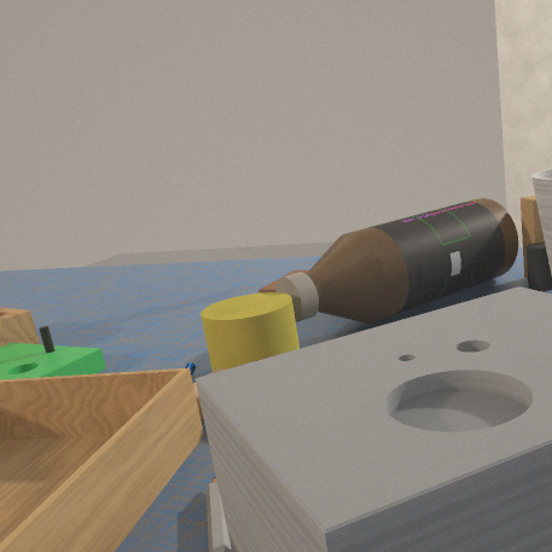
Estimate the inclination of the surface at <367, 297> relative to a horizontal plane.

75 deg

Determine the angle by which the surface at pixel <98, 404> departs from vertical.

0 deg

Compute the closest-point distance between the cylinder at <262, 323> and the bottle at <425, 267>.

0.3 in

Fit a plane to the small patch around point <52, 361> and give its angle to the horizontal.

0 deg

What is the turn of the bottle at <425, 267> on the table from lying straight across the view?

31 deg

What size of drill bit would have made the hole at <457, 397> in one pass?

1.4 in

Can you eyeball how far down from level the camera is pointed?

12 deg

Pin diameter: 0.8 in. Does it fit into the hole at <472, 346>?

No

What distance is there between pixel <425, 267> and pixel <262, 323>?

5.1 in

